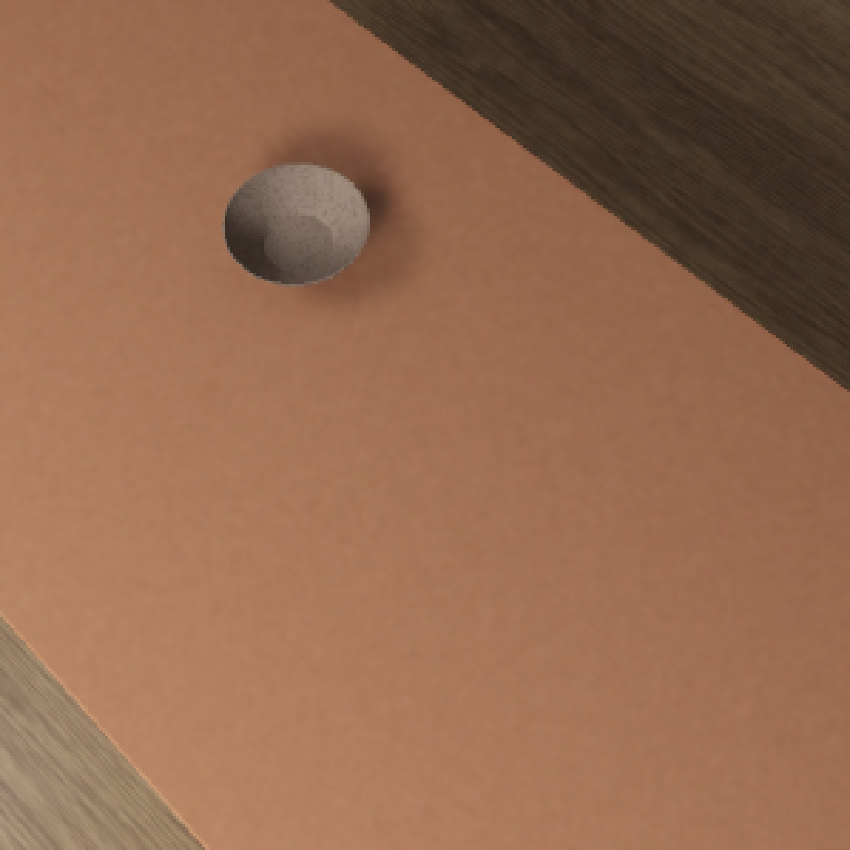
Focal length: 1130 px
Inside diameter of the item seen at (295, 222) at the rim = 5 in
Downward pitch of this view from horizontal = 66°
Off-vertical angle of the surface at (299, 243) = 90°
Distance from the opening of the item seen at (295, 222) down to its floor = 1 in
